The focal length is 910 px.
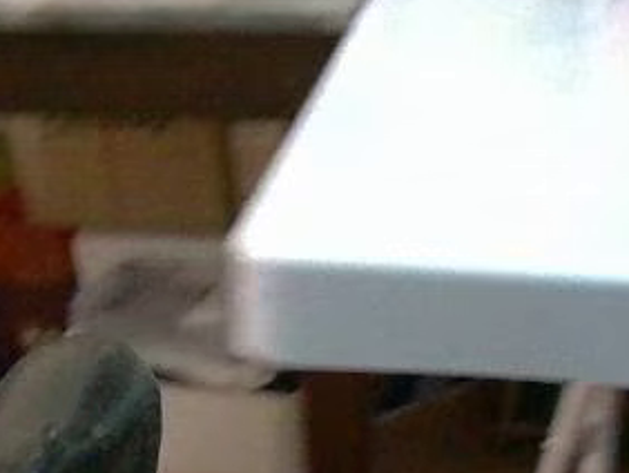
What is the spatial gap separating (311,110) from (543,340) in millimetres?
199

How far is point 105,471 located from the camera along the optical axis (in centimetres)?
8.0

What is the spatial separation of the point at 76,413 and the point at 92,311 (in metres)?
1.156

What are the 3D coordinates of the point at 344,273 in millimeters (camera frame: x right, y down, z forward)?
(10, 12, 295)

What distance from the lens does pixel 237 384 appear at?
1.102m

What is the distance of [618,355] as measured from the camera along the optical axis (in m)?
0.285

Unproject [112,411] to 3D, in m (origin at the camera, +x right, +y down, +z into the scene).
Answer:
(-0.019, 0.016, 0.084)

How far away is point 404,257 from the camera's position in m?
0.293

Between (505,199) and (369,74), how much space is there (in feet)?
0.628

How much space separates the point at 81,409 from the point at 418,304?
219 mm

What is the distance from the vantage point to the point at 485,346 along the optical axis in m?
0.294

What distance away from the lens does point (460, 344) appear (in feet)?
0.968

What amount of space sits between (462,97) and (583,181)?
0.125 meters

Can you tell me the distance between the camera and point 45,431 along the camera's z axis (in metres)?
0.076

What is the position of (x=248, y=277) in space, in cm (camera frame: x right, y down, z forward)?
(-2.2, 1.4, 31.3)

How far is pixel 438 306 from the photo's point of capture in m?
0.292

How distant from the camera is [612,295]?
278 mm
